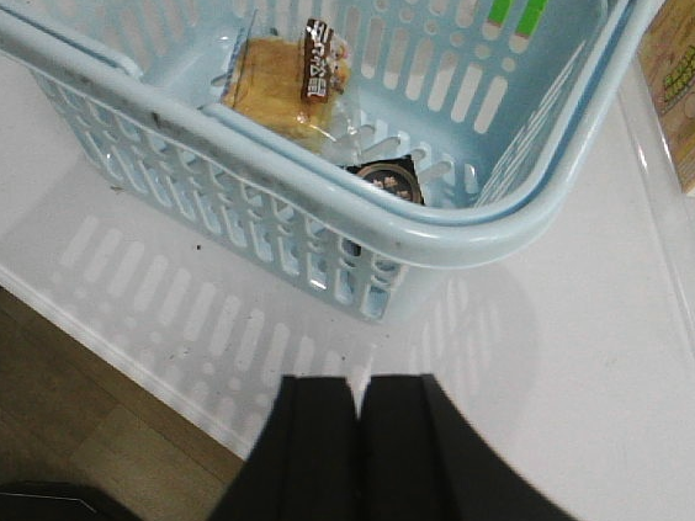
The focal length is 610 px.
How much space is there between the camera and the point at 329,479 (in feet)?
0.28

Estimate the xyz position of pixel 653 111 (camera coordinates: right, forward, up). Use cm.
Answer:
(25.2, 50.4, 12.3)

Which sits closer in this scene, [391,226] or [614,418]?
[391,226]

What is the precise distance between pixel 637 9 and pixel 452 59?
0.14 m

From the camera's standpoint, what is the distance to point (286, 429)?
0.318ft

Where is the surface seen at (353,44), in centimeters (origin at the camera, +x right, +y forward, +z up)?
(0.4, 44.5, 15.8)

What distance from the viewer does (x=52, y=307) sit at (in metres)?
0.39

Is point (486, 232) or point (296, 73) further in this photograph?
point (296, 73)

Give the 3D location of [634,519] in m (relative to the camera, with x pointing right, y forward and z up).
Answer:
(0.168, 0.361, -0.152)

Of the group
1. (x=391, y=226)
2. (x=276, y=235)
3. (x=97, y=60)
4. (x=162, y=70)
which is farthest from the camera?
(x=162, y=70)

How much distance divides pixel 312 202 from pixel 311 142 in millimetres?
193

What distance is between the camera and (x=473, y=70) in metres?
0.41

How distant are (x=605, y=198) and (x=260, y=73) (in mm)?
273

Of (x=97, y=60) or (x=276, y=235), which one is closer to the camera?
(x=97, y=60)

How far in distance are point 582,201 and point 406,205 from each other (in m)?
0.28

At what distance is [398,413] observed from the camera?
102 millimetres

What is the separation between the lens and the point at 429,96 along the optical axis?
0.44 m

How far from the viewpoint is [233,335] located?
15.33 inches

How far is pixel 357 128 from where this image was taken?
1.532 ft

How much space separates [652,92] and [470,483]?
511 millimetres

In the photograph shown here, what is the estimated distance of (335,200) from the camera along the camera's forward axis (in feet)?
0.74

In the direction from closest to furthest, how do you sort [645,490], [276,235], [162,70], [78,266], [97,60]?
1. [97,60]
2. [276,235]
3. [645,490]
4. [78,266]
5. [162,70]

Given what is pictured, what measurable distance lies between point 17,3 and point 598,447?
0.39 m
